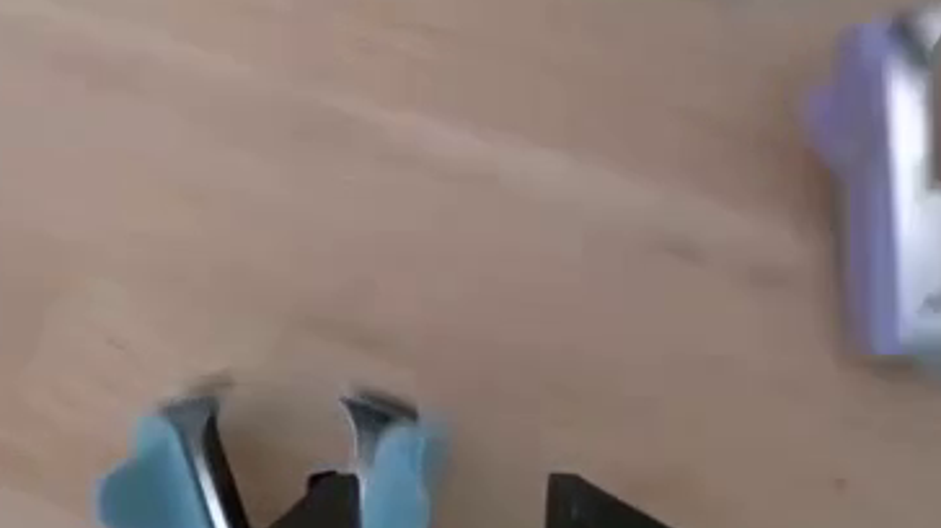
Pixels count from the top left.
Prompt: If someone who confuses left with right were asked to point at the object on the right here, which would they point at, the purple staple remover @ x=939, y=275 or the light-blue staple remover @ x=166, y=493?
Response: The light-blue staple remover

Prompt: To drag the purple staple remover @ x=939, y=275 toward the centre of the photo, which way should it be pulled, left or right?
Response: Left

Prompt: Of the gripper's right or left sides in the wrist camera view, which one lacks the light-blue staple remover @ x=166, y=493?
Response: Right

